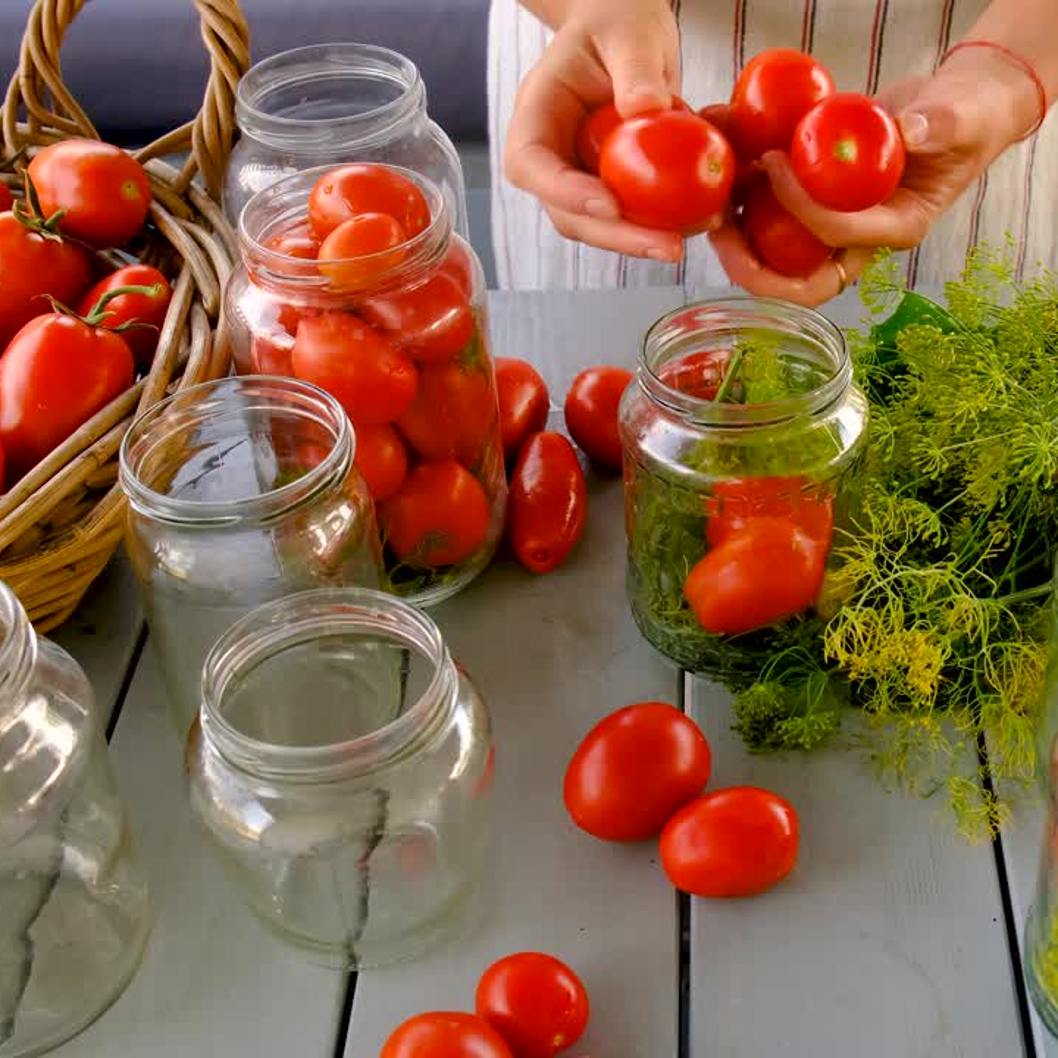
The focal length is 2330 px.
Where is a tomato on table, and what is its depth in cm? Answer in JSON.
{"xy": [731, 844], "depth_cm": 84.6}
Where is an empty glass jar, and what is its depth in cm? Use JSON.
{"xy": [344, 775], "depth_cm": 77.9}
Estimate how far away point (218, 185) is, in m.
1.08
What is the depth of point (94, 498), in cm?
92.2
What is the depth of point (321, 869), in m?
0.82
